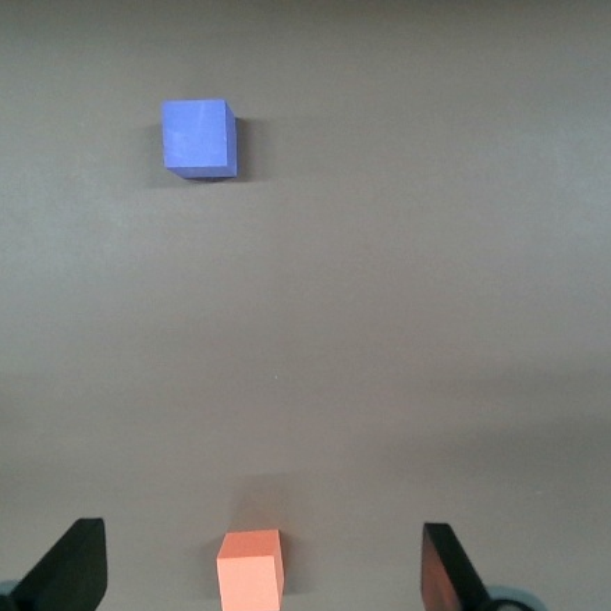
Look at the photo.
If the gripper and the purple block seen at 199,135 were listed in the camera's left-to-right order, would the purple block seen at 199,135 come first?
yes
Of the right or left border of the picture, which does the purple block seen at 199,135 sit nearer to?
left
With scissors working down from the picture's top, which of the orange block seen at 249,571 or the purple block seen at 199,135 do they reach first?
the purple block
